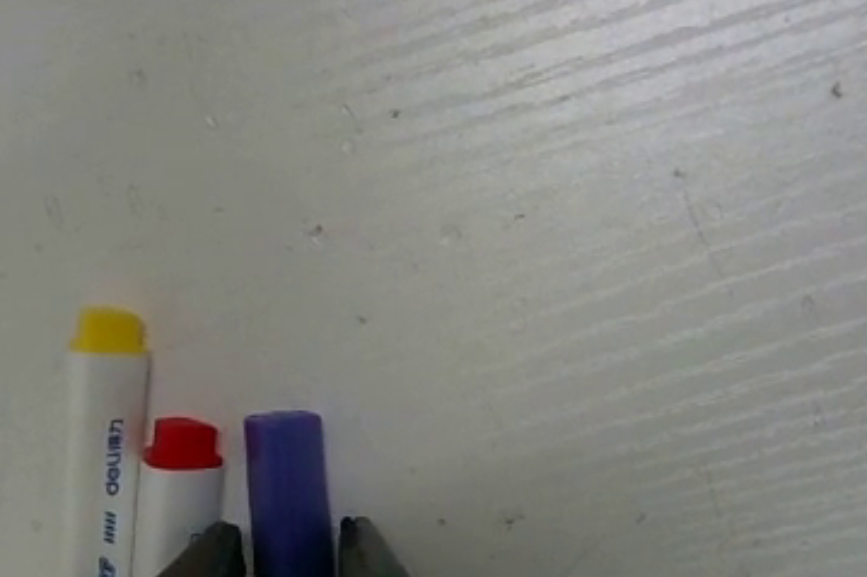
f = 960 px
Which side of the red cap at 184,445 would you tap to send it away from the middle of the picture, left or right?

right

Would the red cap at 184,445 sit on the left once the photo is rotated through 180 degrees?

no

